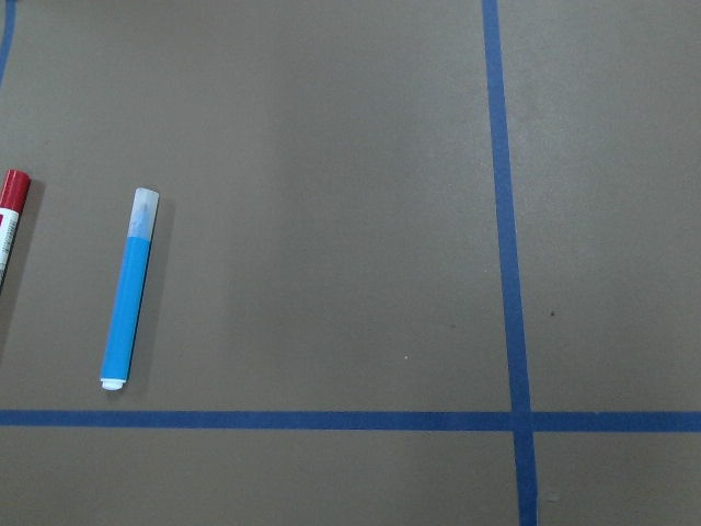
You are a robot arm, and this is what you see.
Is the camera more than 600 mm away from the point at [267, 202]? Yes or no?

no

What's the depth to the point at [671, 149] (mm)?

295 mm

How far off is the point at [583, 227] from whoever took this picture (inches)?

11.5 in

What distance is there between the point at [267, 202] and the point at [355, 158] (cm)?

6.5 cm

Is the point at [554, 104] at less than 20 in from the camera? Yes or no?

yes

